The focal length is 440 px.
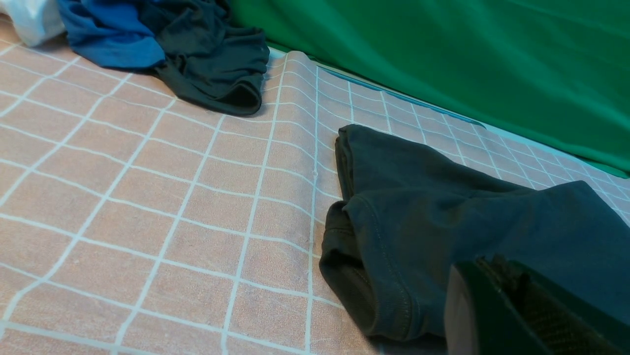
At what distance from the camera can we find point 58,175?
288mm

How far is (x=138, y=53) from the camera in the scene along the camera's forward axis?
421 mm

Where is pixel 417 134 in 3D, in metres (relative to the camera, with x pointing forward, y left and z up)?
(0.541, -0.122, 0.059)

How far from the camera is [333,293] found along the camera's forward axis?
293mm

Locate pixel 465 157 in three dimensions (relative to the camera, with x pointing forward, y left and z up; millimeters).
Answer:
(539, -180, 31)

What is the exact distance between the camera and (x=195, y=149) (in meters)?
0.36

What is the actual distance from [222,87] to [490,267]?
0.38 m

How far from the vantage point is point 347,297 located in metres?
0.29

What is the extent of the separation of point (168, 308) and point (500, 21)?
55.3 centimetres

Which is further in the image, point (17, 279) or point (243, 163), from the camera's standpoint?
point (243, 163)

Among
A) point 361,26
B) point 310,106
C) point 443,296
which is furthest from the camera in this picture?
point 361,26

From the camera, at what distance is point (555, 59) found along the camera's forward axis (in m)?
0.62

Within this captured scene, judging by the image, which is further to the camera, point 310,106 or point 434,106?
point 434,106

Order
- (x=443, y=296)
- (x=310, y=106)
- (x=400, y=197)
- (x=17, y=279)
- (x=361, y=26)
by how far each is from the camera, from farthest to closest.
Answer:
(x=361, y=26), (x=310, y=106), (x=400, y=197), (x=443, y=296), (x=17, y=279)

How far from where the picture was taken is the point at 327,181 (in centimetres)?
39.2

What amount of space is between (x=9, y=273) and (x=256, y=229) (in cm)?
14.4

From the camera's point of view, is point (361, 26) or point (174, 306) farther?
point (361, 26)

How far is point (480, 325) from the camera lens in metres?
0.09

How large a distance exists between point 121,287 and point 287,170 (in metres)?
0.18

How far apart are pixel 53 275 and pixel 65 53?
254 mm

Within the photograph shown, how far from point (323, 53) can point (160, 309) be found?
45.6cm

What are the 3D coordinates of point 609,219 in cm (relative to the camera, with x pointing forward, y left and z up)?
(44.3, -29.0, -3.6)

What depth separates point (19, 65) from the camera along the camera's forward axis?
0.36 meters
